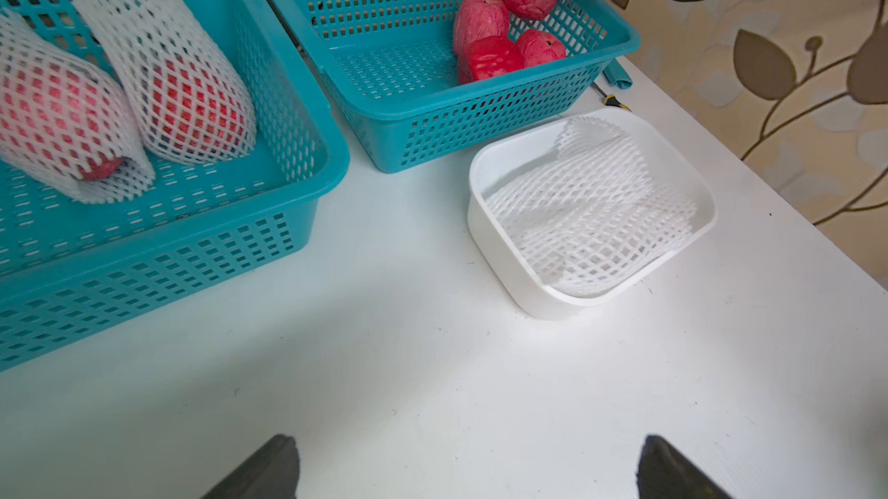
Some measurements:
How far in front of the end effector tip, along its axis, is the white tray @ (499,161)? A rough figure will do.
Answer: Around 27cm.
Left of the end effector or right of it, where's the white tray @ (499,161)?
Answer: Right.
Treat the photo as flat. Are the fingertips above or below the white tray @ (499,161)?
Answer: Below.
